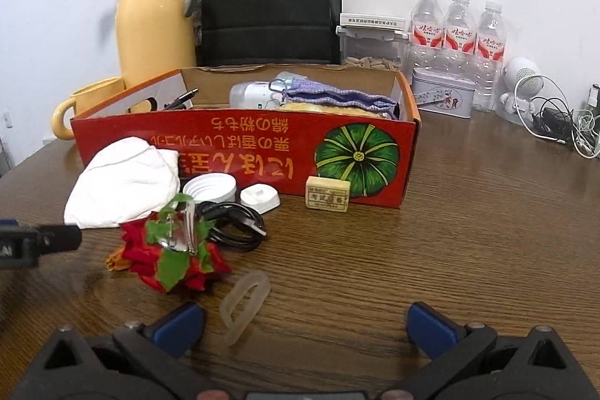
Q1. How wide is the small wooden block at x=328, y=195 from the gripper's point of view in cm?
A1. 3.1 cm

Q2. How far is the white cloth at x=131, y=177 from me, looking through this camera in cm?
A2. 22.3 cm

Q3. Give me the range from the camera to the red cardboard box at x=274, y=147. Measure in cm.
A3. 22.1 cm

